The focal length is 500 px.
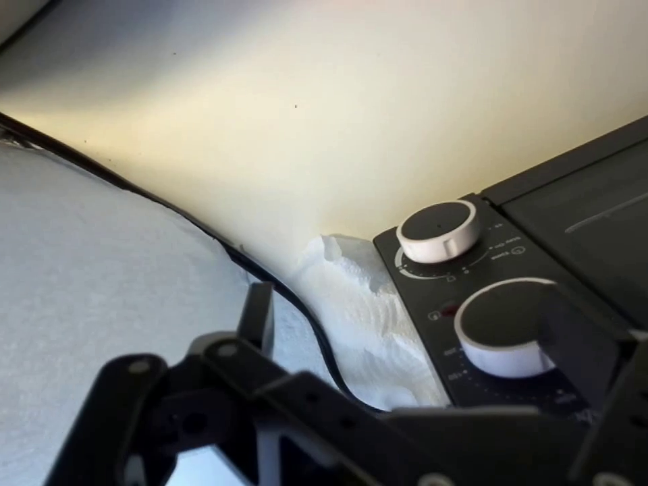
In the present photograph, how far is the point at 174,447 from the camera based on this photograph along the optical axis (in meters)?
0.112

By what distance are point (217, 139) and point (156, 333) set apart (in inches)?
4.94

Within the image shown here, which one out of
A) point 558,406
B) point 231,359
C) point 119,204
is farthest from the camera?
point 119,204

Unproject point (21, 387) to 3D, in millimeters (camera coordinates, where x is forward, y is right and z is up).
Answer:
(178, -110, -53)

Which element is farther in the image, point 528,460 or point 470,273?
point 470,273

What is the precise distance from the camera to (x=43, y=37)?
280 millimetres

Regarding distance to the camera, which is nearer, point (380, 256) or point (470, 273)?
point (470, 273)

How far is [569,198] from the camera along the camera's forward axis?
266 mm

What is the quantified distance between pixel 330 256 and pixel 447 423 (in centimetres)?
21.1

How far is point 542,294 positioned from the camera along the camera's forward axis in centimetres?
16.0

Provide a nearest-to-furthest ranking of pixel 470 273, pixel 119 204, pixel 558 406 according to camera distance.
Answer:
pixel 558 406
pixel 470 273
pixel 119 204

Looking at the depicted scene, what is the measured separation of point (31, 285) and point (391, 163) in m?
0.208

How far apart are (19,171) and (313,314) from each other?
0.642 feet

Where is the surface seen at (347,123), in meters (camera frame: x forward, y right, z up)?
(0.304, 0.015, 0.073)

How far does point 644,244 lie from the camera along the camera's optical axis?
0.237m

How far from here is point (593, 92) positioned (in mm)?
301

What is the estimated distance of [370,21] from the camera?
28.5 centimetres

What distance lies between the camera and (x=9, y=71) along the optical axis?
28.5 centimetres

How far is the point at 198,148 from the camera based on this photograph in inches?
11.99

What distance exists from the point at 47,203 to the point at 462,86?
238mm

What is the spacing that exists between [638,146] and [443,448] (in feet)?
0.861

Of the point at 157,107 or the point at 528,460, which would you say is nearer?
the point at 528,460

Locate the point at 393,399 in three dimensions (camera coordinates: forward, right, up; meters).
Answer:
(0.362, 0.051, -0.114)
